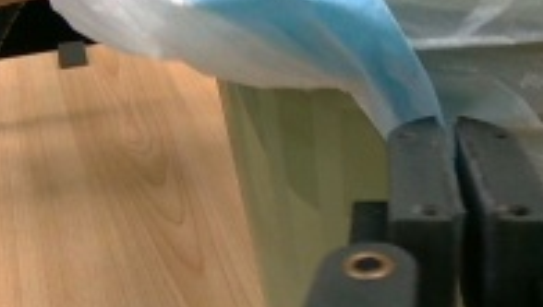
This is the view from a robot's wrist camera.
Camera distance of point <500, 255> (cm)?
7.3 cm
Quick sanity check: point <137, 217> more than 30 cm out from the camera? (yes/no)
yes
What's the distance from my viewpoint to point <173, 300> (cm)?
30.1 cm
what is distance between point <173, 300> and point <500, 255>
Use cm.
24.5 cm
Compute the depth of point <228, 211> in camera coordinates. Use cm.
35.2 cm
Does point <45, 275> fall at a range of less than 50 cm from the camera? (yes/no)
yes
